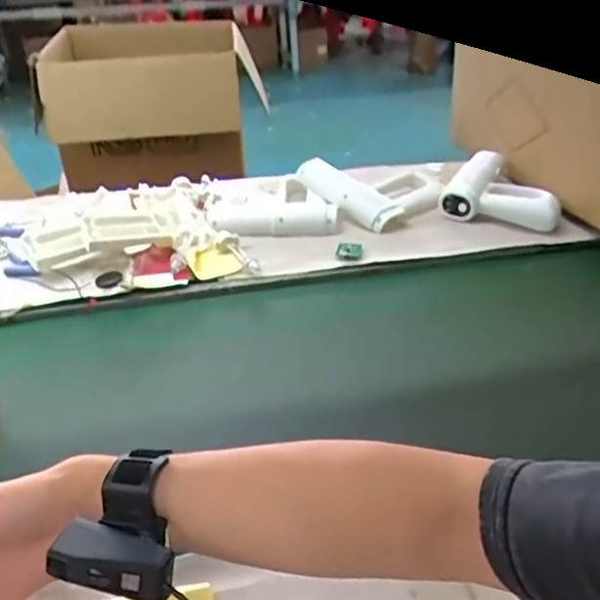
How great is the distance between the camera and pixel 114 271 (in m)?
0.871

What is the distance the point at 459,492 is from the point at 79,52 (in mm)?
1799

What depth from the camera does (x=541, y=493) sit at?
0.320 meters

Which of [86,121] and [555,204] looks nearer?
[555,204]

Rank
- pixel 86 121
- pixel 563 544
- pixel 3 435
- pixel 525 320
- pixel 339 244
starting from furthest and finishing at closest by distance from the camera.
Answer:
pixel 86 121 > pixel 339 244 > pixel 525 320 > pixel 3 435 > pixel 563 544

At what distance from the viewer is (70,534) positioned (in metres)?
0.366

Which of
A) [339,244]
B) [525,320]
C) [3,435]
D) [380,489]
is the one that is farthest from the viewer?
[339,244]

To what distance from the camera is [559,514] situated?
30.4 centimetres

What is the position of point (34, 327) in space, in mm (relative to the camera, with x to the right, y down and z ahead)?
(-341, 36, 797)

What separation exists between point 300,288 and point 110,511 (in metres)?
0.516

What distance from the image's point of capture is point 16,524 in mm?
383

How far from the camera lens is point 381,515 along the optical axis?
0.356m

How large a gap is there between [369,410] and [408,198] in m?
0.368

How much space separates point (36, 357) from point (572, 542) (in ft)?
2.187

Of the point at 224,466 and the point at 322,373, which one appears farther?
the point at 322,373

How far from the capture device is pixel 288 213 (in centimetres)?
101.6

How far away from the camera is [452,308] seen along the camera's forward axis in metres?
0.878

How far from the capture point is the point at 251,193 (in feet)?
3.502

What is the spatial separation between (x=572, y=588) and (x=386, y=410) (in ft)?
1.640

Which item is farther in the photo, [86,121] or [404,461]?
[86,121]

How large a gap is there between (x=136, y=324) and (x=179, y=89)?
0.843 m

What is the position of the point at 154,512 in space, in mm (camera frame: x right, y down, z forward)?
(-91, 134, 391)

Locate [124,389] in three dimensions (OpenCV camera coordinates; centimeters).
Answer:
(-21.5, 11.0, 76.3)
